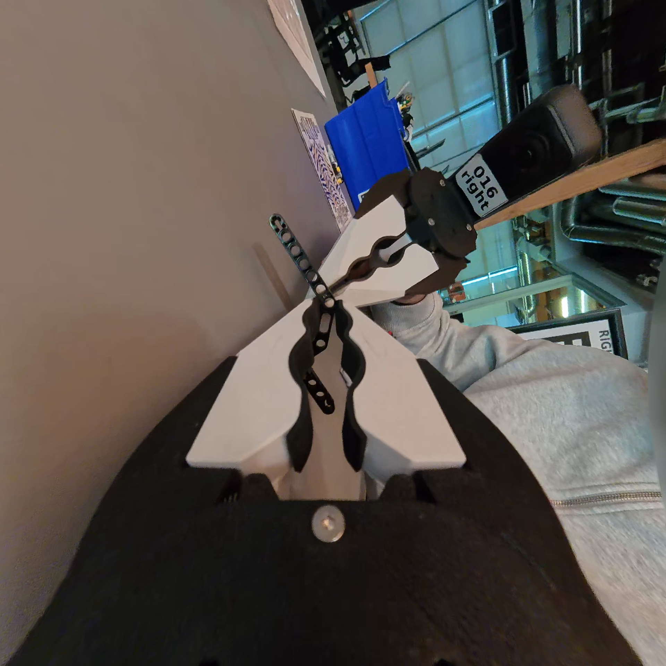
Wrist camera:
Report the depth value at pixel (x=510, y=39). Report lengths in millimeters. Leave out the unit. 4246
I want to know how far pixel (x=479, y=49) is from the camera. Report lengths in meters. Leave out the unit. 4.883
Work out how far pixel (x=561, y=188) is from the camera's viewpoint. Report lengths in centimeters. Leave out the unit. 238.2
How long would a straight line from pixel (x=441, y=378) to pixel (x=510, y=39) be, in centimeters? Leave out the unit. 666.8
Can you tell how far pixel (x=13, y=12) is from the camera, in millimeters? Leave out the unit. 83
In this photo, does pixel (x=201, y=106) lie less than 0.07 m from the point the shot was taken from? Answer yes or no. No.
